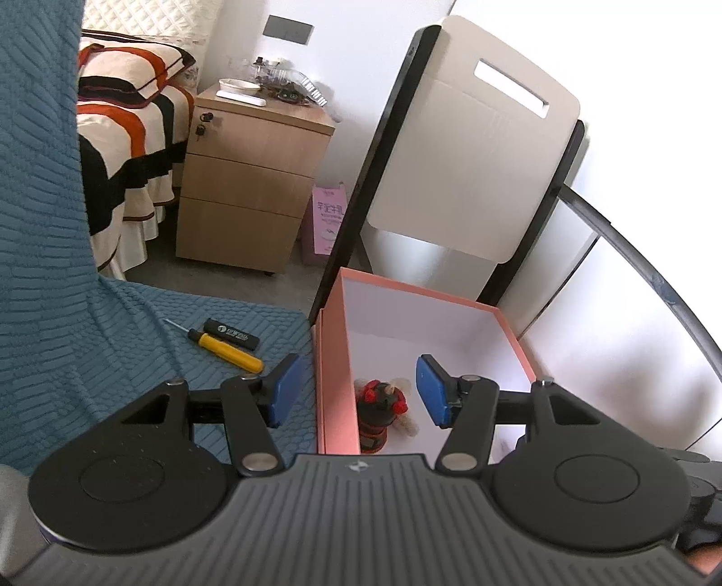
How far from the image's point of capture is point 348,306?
0.568m

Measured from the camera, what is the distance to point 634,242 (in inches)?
16.41

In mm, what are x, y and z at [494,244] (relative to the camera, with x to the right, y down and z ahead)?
(249, -74, 599)

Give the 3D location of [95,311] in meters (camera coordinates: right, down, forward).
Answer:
(-0.411, 0.043, 0.409)

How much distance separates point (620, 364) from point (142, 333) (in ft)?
2.411

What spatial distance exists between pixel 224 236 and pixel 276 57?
756 mm

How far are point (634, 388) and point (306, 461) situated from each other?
550 mm

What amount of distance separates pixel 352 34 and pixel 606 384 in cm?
143.7

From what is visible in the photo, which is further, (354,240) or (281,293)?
(281,293)

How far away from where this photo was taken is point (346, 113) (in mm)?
1345

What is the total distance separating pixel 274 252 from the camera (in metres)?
1.199

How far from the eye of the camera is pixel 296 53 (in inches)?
44.37

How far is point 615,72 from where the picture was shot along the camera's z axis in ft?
1.372

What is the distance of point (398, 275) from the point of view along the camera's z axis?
3.896 ft

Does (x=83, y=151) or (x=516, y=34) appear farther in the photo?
(x=516, y=34)

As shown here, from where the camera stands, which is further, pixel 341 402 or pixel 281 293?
pixel 281 293

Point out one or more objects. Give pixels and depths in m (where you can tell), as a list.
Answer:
- pink box (331, 383): 0.412 m
- folded white chair (469, 157): 0.491 m
- yellow screwdriver (225, 350): 0.446 m
- blue cloth (90, 343): 0.374 m
- small white toy (406, 416)
- wooden drawer cabinet (252, 180): 0.997 m

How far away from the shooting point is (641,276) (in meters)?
0.397
